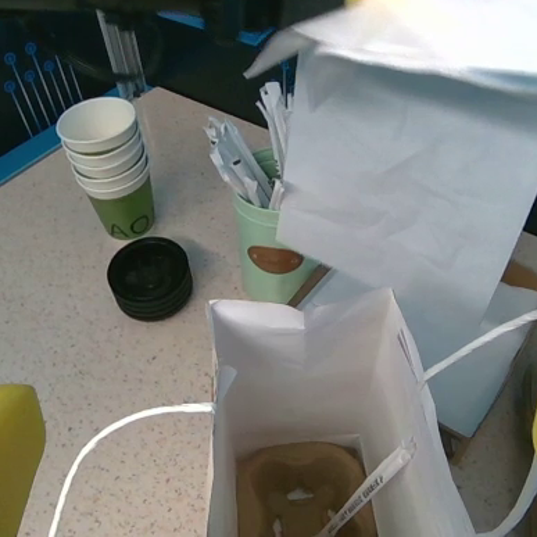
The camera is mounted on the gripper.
(1) how far do my fingers have to go to hit the brown pulp tray @ 297,482, each way
(Unit: inches)
Solution: right by 0.5 inches / down by 13.8 inches / forward by 9.9 inches
(2) Is the bag @ 307,371 left or right of the robot hand?
Solution: right
(3) Does the TCP fall short of the bag @ 307,371 after 20 inches along its heading? Return a boolean.
Solution: false
